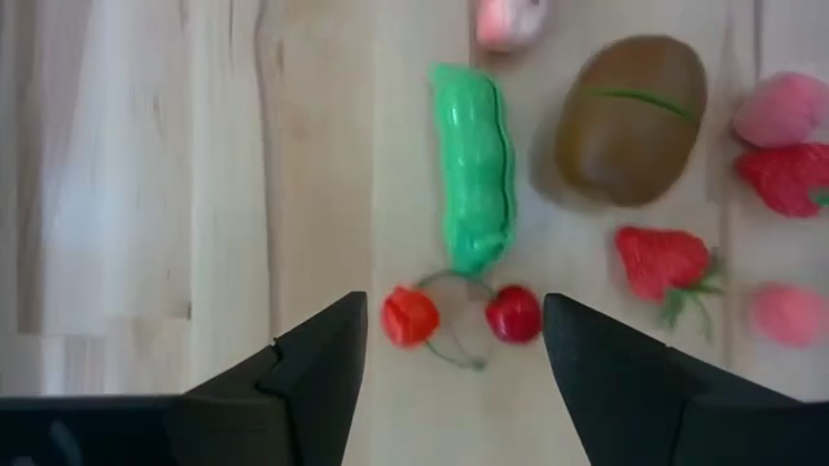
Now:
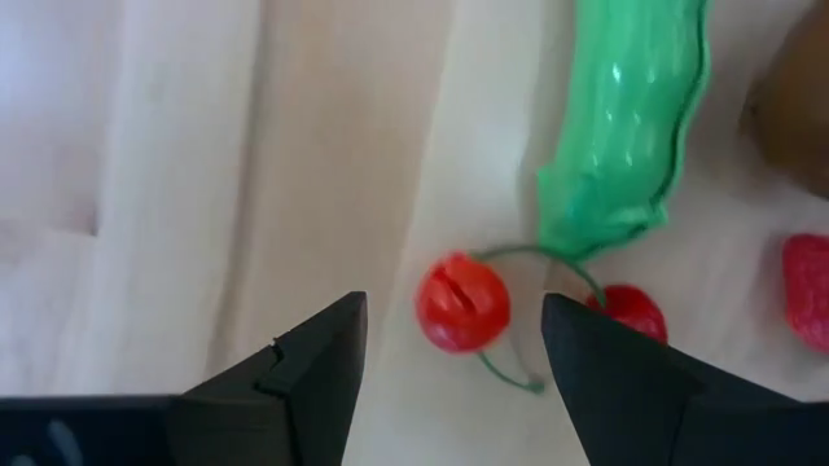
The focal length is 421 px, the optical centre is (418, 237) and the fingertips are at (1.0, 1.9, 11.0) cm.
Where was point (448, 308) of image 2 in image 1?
[396, 321]
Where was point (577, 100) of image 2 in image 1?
[447, 180]
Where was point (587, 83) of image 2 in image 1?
[449, 171]
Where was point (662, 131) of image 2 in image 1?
[494, 189]
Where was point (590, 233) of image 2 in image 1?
[470, 257]
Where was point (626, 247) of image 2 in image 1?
[501, 260]
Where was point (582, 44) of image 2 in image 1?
[444, 148]
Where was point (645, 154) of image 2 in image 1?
[487, 204]
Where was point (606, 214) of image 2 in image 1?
[471, 244]
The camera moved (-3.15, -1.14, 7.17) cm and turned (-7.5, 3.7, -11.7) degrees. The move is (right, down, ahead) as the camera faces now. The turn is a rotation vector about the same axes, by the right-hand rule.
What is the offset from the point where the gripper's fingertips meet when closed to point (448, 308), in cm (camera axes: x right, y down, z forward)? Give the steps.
Same point in image 1: (396, 321)
Lens distortion: small
With the camera's turn undone = (396, 321) rotated by (7.5, -3.7, 11.7) degrees = (358, 257)
Shift in x = 358 - 448 = -90 px
Pixels from centre = 358 - 418 = -60 px
Depth = (focal length × move right - pixels from centre × move ahead) / shift = (421 × (-3.15) - (-60) × 7.17) / (-90) = (-1326.15 - (-430.2)) / (-90) = -895.95 / (-90) = 10.0 cm
Right of the camera = (x - centre x) × depth / focal length = (448 - 418) × 10.0 / 421 = 0.7 cm
Down from the camera = (y - centre y) × depth / focal length = (308 - 237) × 10.0 / 421 = 1.7 cm
Offset = (right, down, depth) - fingertips = (0.7, 1.7, 10.0) - (1.0, 1.9, 11.0) = (-0.3, -0.2, -1.0) cm
If I closed now, would that point be between the fingertips? yes
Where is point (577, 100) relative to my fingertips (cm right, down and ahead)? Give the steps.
Same point in image 1: (447, 180)
Lens distortion: small
With the camera's turn undone = (447, 180) rotated by (7.5, -3.7, 11.7) degrees = (437, 128)
Shift in x = 437 - 577 = -140 px
Pixels from centre = 437 - 418 = 19 px
Depth = (focal length × move right - pixels from centre × move ahead) / shift = (421 × (-3.15) - 19 × 7.17) / (-140) = (-1326.15 - 136.23) / (-140) = -1462.38 / (-140) = 10.4 cm
Right of the camera = (x - centre x) × depth / focal length = (577 - 418) × 10.4 / 421 = 3.9 cm
Down from the camera = (y - centre y) × depth / focal length = (100 - 237) × 10.4 / 421 = -3.4 cm
Offset = (right, down, depth) - fingertips = (3.9, -3.4, 10.4) - (1.0, 1.9, 11.0) = (2.9, -5.3, -0.6) cm
If I closed now, would that point be between the fingertips? no
